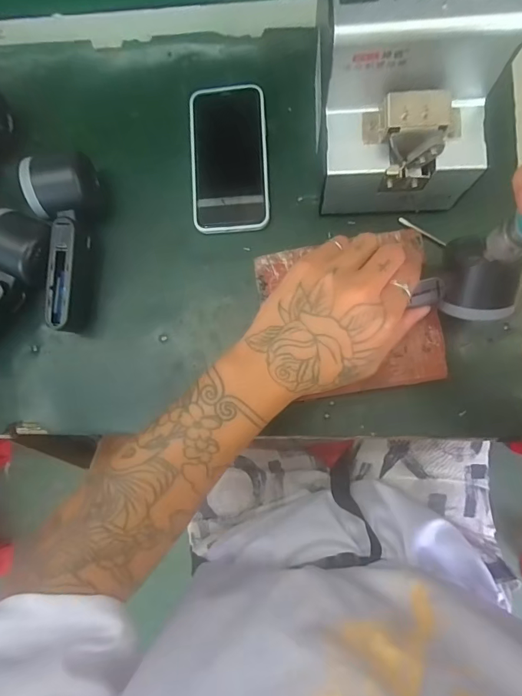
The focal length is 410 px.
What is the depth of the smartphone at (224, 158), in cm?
40.4
